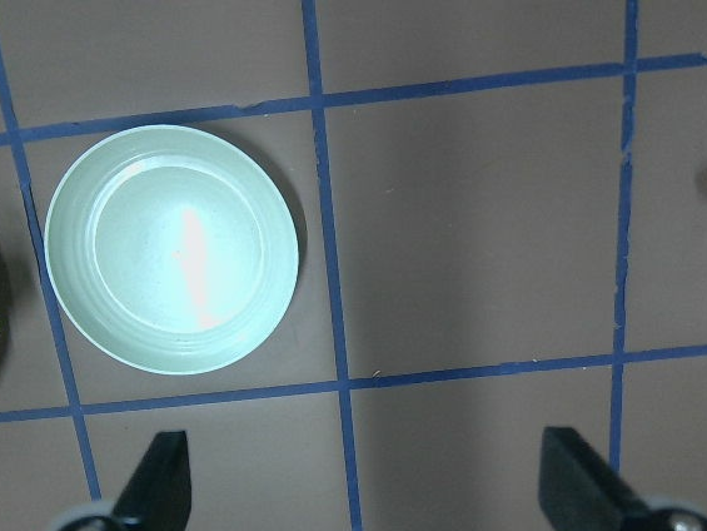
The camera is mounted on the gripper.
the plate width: 0.20 m
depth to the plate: 0.47 m
